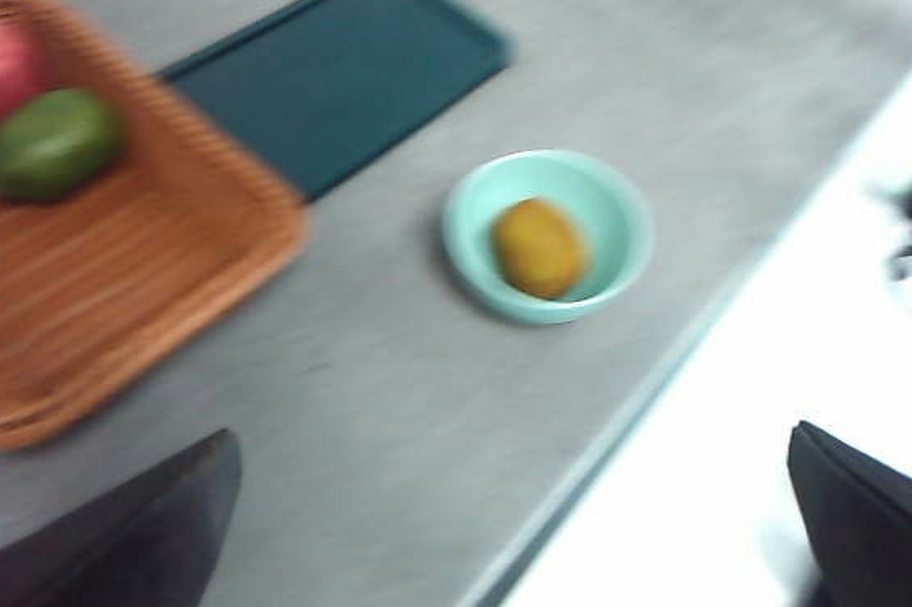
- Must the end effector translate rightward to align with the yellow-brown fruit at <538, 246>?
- Yes.
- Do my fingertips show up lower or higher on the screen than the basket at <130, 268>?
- Lower.
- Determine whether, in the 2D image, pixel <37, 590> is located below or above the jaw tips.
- Below.
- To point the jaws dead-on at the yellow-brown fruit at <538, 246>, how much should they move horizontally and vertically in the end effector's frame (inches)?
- 0.5 inches right / 3.0 inches down.
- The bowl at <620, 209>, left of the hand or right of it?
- Right.
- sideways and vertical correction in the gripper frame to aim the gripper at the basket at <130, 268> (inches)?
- 9.1 inches left / 3.4 inches down.
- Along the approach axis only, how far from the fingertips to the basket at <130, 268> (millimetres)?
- 312 millimetres.
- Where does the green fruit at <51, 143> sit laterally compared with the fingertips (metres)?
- 0.271 metres left.
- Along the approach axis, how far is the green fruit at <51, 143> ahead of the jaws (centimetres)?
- 32.6 centimetres.
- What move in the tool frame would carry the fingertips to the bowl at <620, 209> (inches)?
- 2.6 inches right / 2.6 inches down / 14.6 inches forward.
